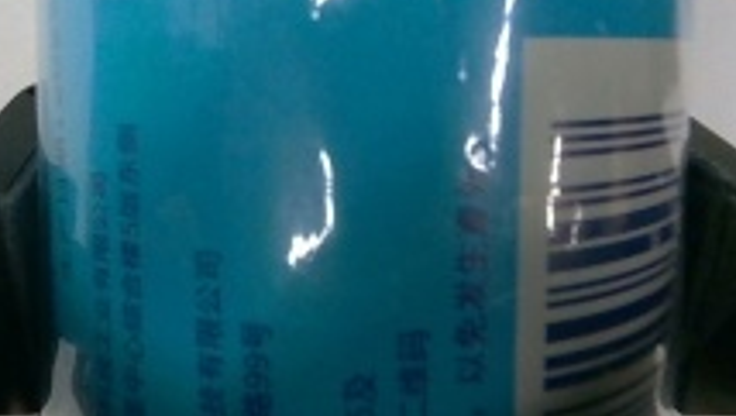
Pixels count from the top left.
At what distance from the camera does the blue tube at column 362, row 73 appear (inches)? No need to be exact. Digits only. Don't guess: give "unknown" if it isn't shown. 2
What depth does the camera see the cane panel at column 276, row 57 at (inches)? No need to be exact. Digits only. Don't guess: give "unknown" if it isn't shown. unknown
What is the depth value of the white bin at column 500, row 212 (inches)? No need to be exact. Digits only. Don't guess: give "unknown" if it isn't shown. unknown
